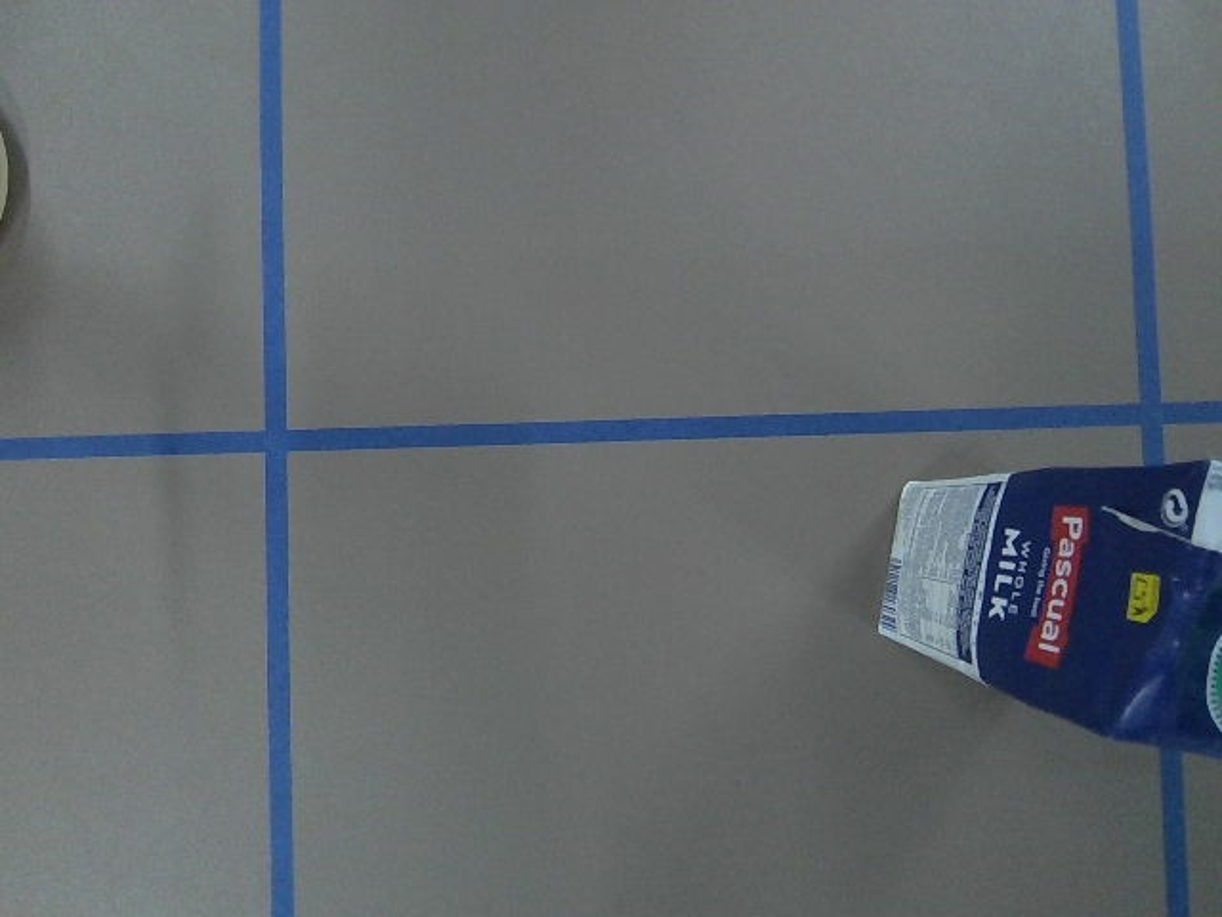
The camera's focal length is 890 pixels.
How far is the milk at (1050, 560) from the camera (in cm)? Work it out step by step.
Actual span ≈ 7.5 cm
Edge pixels: (1050, 469), (1050, 713)
Span in the image = 713 − 469 = 244 px
Distance = focal length × actual span ÷ span in the image = 890 × 7.5 ÷ 244 = 27.4 cm
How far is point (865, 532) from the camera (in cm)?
40.7
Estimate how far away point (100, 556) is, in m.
0.406
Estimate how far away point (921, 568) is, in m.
0.353
